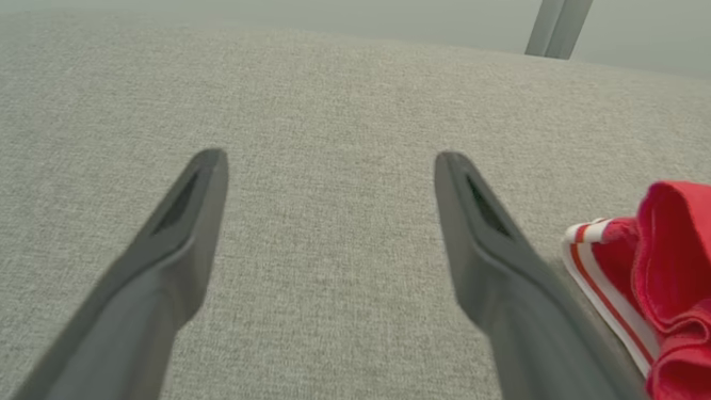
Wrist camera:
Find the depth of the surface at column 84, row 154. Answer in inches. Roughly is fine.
11in
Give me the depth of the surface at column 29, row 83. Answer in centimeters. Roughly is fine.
32cm
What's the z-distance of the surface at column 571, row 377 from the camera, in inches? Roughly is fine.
3in
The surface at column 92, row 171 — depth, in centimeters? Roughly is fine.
26cm
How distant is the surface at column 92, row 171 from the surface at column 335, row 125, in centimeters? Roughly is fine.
14cm
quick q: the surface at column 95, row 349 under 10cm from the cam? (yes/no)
yes
